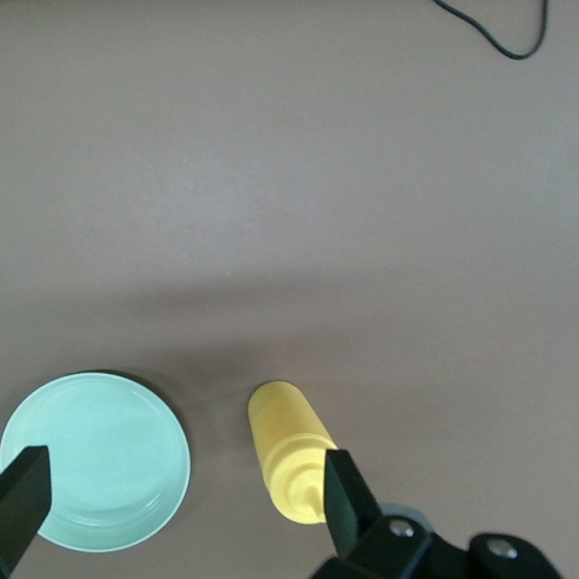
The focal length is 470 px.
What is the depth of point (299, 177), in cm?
48.3
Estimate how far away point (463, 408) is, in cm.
51.3
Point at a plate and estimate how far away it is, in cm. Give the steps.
Pixel: (116, 440)
Edge pixels: (50, 381), (145, 538)
Apparent size = √((145 − 50)² + (538 − 381)²) = 184 px
Real size ≈ 19.7 cm
Depth = focal length × real size ÷ apparent size = 470 × 19.7 ÷ 184 = 50.3 cm
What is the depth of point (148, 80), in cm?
47.0
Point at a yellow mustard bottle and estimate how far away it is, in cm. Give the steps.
Pixel: (293, 440)
Edge pixels: (260, 461), (333, 442)
Apparent size = √((333 − 260)² + (461 − 442)²) = 75 px
Real size ≈ 6.0 cm
Depth = focal length × real size ÷ apparent size = 470 × 6.0 ÷ 75 = 37.6 cm
